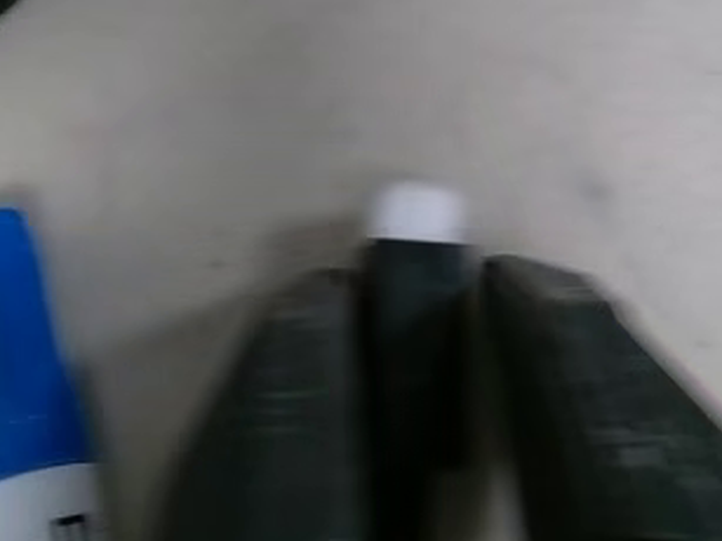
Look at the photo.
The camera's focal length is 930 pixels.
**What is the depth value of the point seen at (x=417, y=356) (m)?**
0.096 meters

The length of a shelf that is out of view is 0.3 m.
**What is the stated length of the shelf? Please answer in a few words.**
0.3 m

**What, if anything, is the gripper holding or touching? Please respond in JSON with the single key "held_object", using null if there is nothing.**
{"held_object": "dark object with a white end"}

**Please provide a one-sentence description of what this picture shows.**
A blurry close-up shows two dark gripper fingers around a dark object with a white end, above a pale surface, with part of a blue and white item at the left edge.

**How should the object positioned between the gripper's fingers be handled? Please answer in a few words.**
Grip gently and keep it steady.

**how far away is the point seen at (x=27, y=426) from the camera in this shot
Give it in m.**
0.108 meters

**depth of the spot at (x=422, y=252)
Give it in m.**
0.099 meters

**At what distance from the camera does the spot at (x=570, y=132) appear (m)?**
0.113 meters

